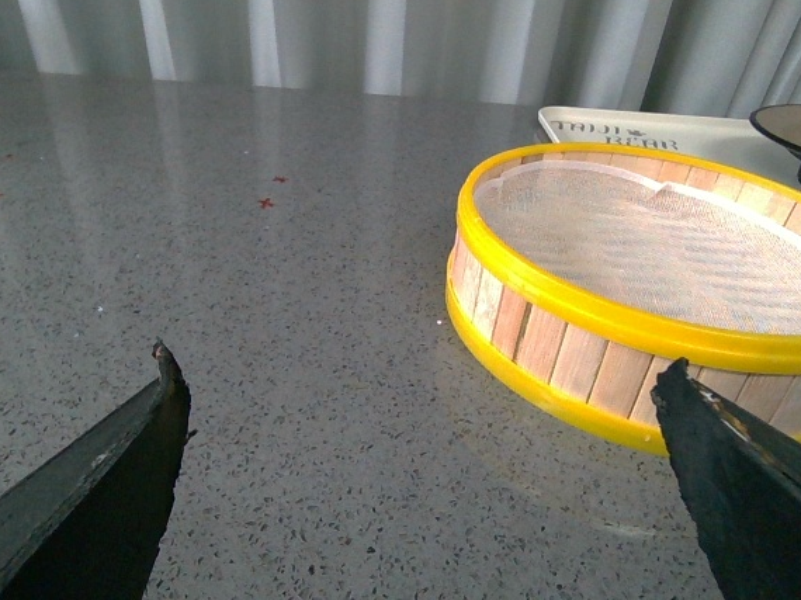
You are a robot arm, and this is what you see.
In this image, the yellow-rimmed bamboo steamer seen at (x=607, y=262) sits on the gripper's right.
From the lens, the yellow-rimmed bamboo steamer seen at (x=607, y=262) is about 12.9 inches away.
